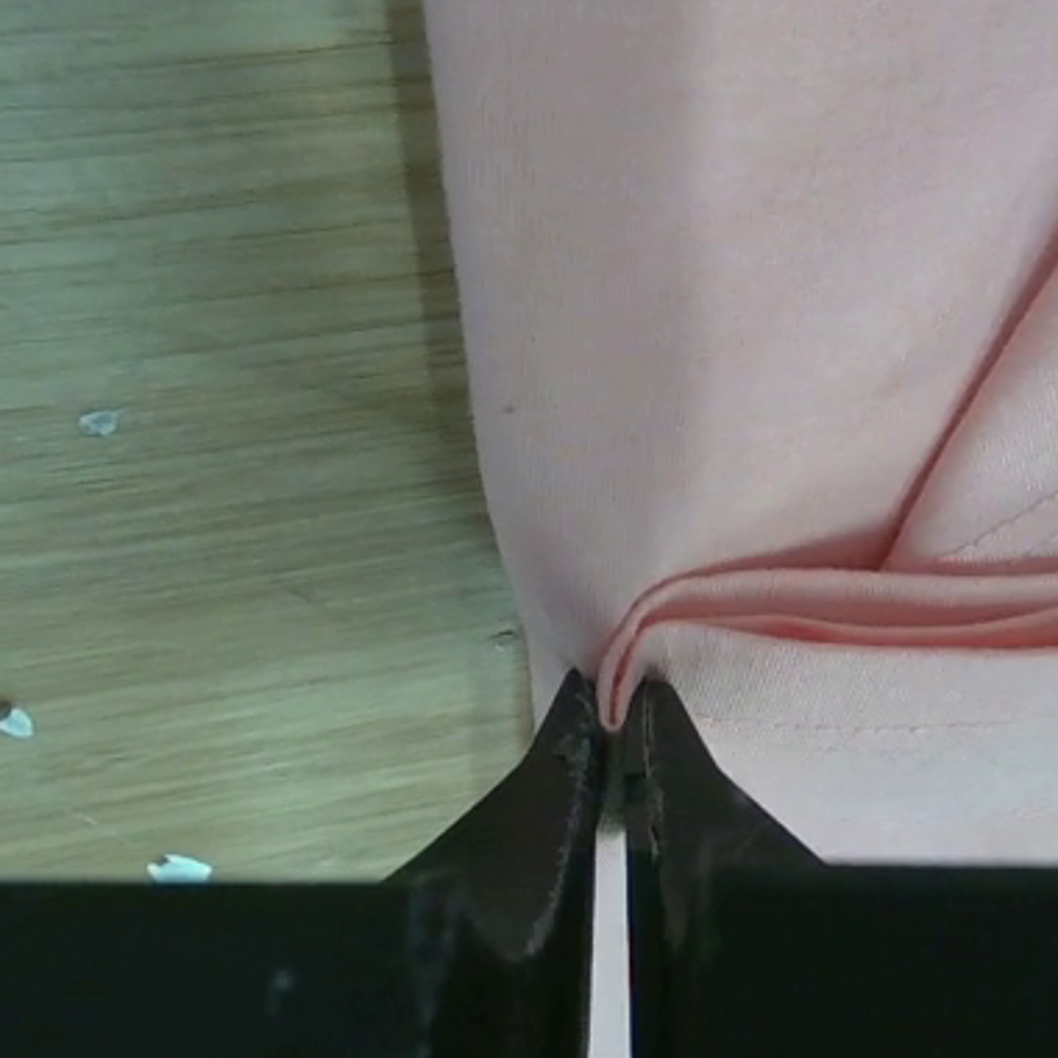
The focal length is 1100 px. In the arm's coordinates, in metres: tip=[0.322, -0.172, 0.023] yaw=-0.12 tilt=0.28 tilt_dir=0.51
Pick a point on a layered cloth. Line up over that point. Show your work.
Layered cloth: pixel (925, 307)
Going straight down, the gripper lands at: (602, 632)
Offset right in the picture ≈ 0.039 m
Offset up in the picture ≈ 0.049 m
Picture right, in the arm's axes = (cos(yaw), sin(yaw)) = (cos(-0.12), sin(-0.12)) = (0.993, -0.120)
Picture up, in the arm's axes = (-sin(yaw), cos(yaw)) = (0.120, 0.993)
Move = offset right × picture right + offset up × picture up = 0.039 × (0.993, -0.120) + 0.049 × (0.120, 0.993) = (0.045, 0.044) m
Goal = tip + move = (0.322, -0.172) + (0.045, 0.044) = (0.367, -0.128) m
Distance to move = √(0.045² + 0.044²) = 0.063 m
Lined up before the move (within 0.02 m)? 0.063 ≥ 0.02, so no
